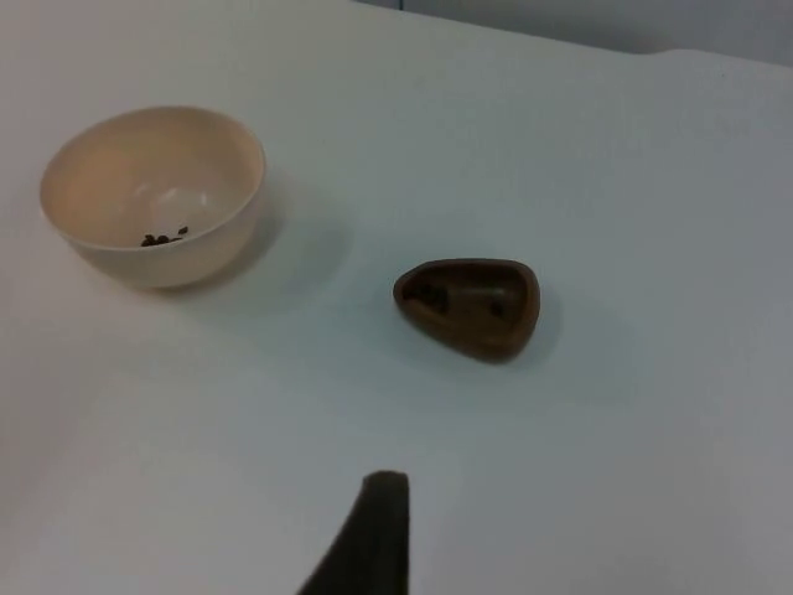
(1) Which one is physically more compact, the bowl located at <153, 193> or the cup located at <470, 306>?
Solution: the cup
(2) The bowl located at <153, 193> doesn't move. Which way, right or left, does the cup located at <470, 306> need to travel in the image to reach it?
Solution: left
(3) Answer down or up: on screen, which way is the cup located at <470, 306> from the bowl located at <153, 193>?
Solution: down
